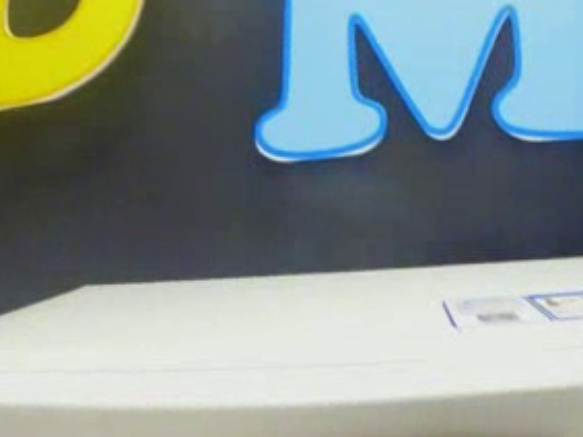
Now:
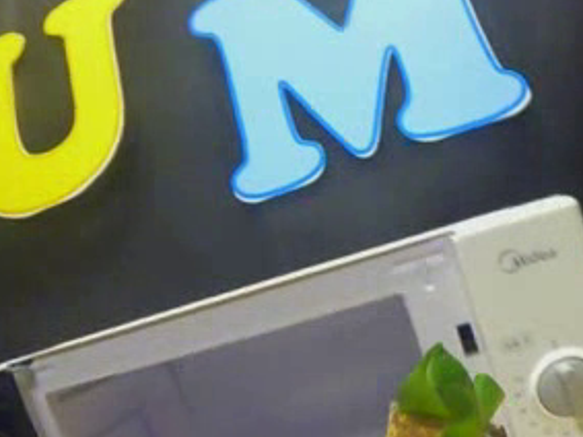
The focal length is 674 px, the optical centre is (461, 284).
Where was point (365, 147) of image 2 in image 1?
[443, 127]
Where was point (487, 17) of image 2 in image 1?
out of view
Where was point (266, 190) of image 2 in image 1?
[299, 149]
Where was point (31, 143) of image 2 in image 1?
[20, 22]
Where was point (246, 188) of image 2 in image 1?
[272, 140]
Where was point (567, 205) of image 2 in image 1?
out of view
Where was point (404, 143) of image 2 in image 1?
[495, 134]
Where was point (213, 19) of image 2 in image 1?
out of view
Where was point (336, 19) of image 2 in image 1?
out of view
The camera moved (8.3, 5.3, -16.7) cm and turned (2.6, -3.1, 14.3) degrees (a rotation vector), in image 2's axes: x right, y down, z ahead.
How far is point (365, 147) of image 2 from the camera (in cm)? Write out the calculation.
In image 1: (443, 127)
Lens distortion: too large to triangulate
Estimated depth ~ 71.1 cm
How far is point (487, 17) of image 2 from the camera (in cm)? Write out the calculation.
In image 1: out of view, so can't triangulate
Estimated depth ~ 70.7 cm
